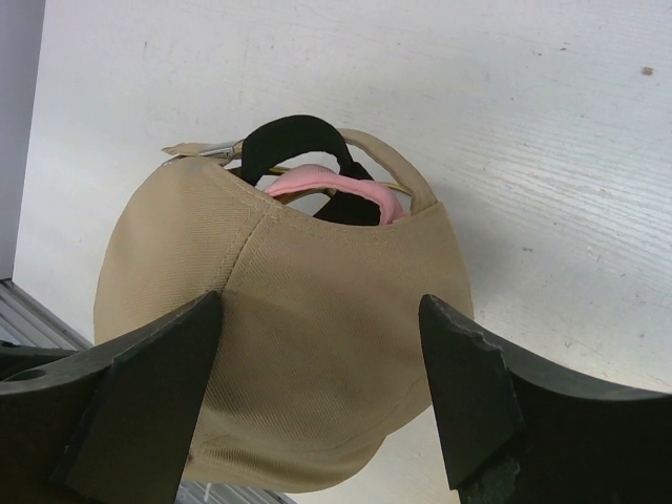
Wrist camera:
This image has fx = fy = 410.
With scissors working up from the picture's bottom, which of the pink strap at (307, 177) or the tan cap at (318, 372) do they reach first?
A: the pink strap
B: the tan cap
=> B
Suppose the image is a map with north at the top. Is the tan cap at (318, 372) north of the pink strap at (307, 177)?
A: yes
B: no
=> B
